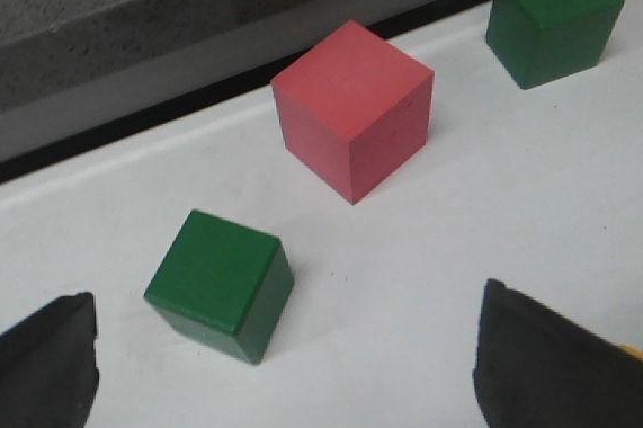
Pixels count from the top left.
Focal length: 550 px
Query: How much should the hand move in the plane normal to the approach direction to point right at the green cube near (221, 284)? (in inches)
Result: Left 1.0 in, down 1.9 in
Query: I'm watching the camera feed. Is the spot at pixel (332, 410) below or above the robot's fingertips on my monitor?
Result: Below
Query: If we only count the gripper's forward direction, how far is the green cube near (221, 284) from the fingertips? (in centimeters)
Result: 12.1 cm
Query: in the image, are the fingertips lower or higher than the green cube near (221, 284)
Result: Lower
